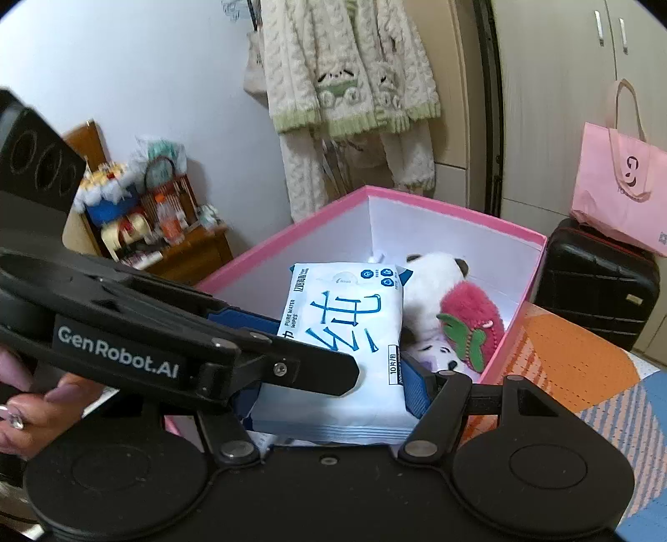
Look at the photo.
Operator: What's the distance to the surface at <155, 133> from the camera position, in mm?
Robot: 993 millimeters
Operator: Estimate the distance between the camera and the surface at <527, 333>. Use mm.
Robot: 270 millimeters
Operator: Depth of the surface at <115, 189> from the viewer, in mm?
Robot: 810 millimeters
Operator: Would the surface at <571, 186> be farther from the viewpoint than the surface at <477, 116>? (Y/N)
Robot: N
